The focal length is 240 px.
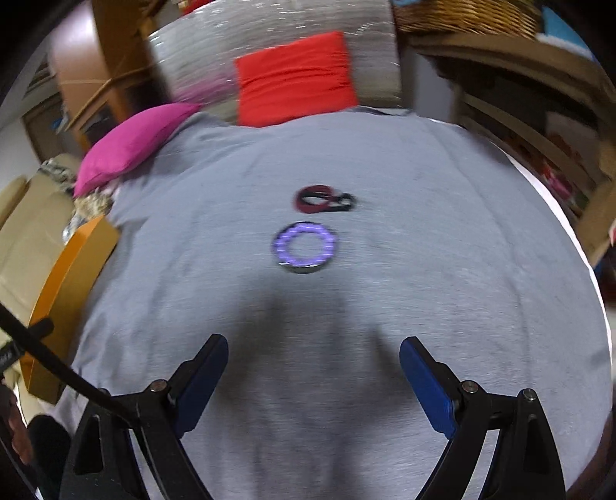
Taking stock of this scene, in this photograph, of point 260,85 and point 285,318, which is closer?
point 285,318

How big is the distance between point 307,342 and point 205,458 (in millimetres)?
126

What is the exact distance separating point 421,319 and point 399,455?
0.102m

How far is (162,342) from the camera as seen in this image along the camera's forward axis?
18.9 cm

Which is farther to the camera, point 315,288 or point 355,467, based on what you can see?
point 315,288

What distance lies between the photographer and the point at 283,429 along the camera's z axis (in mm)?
132

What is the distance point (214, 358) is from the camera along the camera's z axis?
0.097 m

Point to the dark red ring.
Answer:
(313, 204)

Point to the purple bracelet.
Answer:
[305,245]

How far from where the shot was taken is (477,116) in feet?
2.010

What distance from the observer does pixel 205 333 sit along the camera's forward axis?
189mm

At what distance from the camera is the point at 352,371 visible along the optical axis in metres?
0.151

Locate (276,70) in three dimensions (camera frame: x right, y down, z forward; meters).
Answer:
(-0.121, -0.685, 0.588)

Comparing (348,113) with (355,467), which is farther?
(348,113)

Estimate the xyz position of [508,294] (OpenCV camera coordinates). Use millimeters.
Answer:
(174, 20, 156)

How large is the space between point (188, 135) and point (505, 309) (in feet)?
2.498

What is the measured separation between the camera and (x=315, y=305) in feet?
0.616

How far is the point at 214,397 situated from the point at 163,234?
26.7 centimetres

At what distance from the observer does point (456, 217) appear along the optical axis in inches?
8.60
